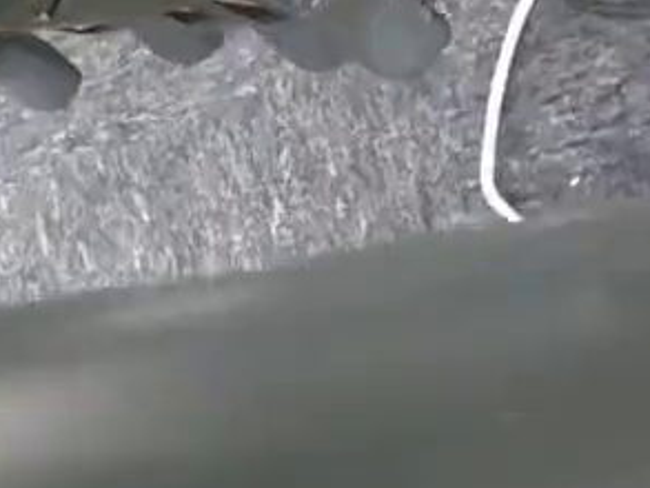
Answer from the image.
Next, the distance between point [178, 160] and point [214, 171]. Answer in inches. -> 0.5
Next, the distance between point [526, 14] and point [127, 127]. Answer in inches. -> 5.0
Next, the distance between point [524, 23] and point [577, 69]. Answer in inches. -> 0.8
